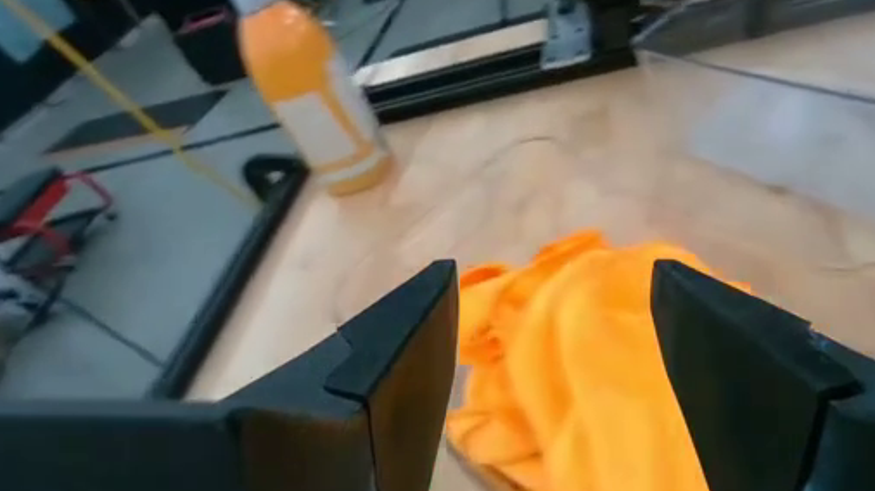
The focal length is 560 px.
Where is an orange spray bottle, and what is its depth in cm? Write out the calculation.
Location: (300, 73)
Edge pixels: (253, 80), (332, 40)
Size in the image = √((332 − 253)² + (80 − 40)²) = 89 px
True size ≈ 8.0 cm
Distance from the camera = focal length × true size ÷ size in the image = 560 × 8.0 ÷ 89 = 50.3 cm
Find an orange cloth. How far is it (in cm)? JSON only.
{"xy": [568, 422], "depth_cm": 24.0}
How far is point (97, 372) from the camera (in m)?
1.996
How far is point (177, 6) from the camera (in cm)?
409.9
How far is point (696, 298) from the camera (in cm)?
8.8
